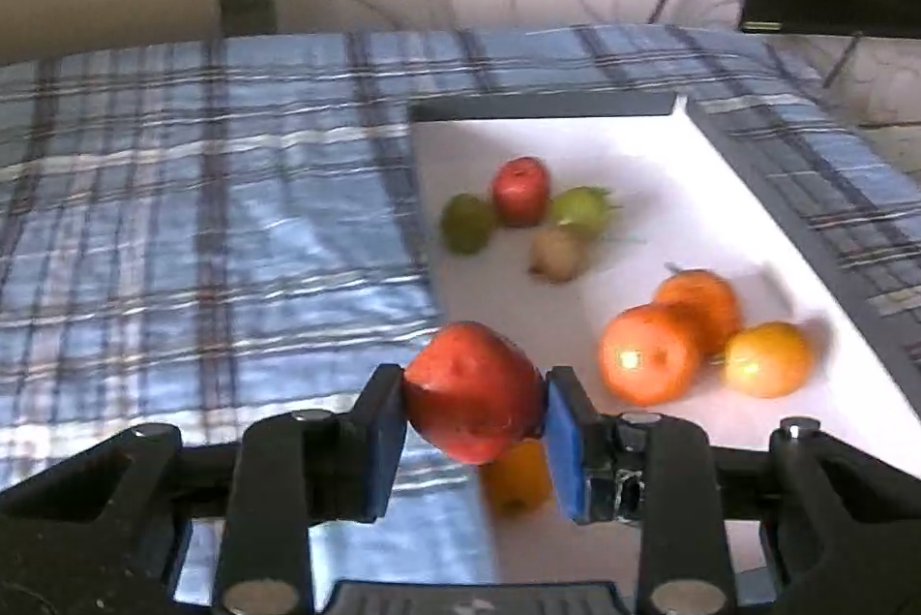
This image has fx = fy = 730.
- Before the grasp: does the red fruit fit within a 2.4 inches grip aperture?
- Yes
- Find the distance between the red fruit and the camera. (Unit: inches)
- 5.5 inches
